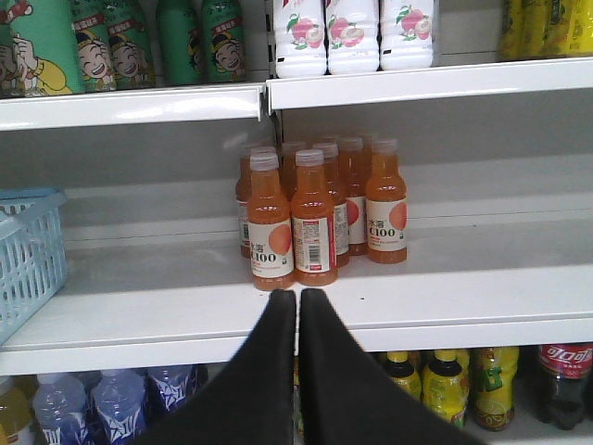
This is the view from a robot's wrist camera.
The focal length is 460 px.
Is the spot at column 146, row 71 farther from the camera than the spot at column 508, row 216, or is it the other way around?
the spot at column 508, row 216
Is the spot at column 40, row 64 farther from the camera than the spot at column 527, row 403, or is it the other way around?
the spot at column 527, row 403
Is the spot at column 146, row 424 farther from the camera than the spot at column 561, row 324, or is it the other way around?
the spot at column 146, row 424
